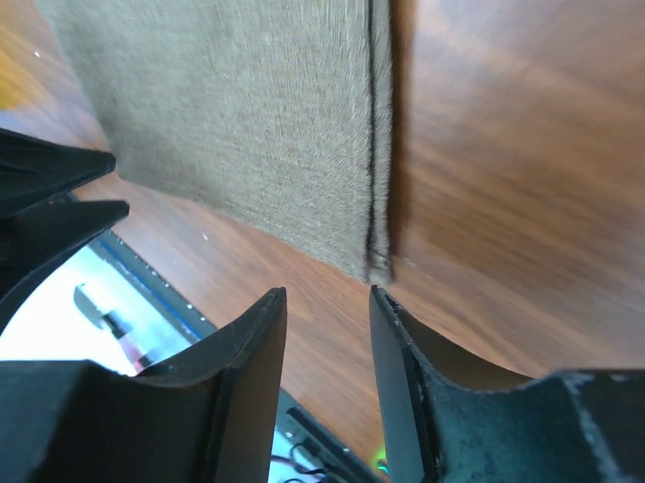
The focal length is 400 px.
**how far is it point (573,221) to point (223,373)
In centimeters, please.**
10.7

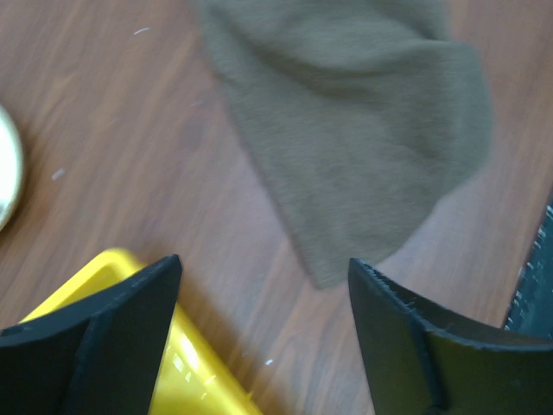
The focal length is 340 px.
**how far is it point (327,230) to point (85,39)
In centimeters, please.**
35.8

